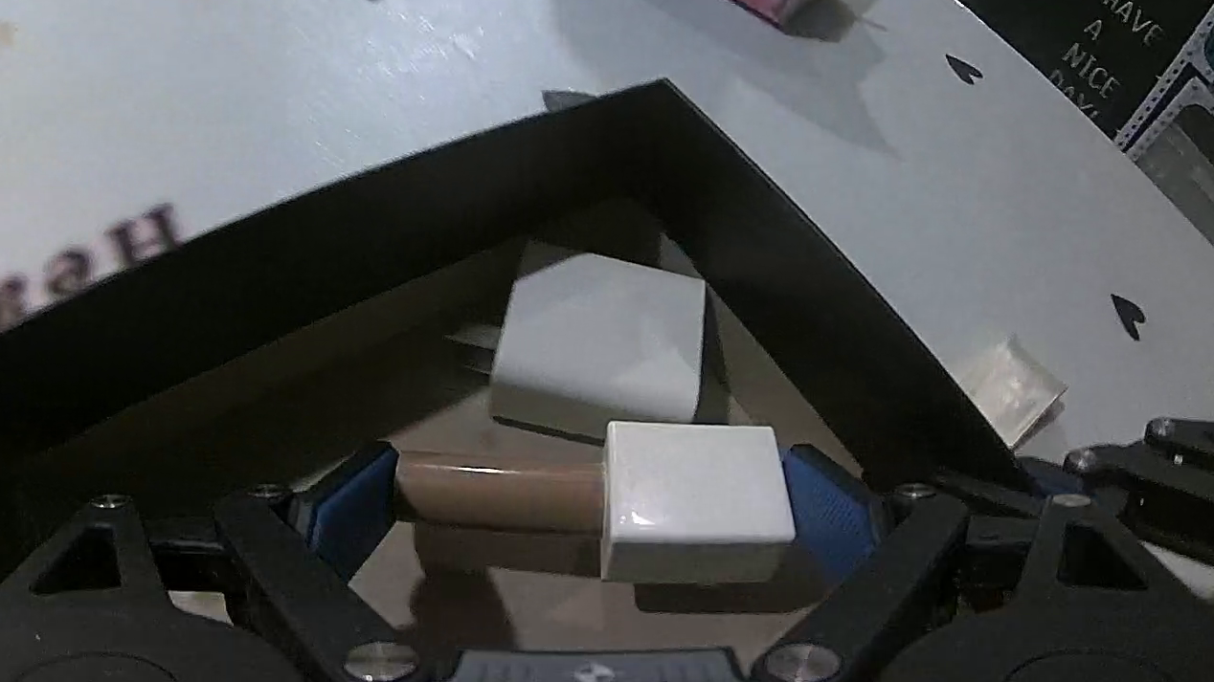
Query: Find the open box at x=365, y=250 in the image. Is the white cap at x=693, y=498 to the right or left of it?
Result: right
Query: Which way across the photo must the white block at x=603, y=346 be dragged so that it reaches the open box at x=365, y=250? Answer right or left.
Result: left
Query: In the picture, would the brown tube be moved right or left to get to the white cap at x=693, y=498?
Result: right
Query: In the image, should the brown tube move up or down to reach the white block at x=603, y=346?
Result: up
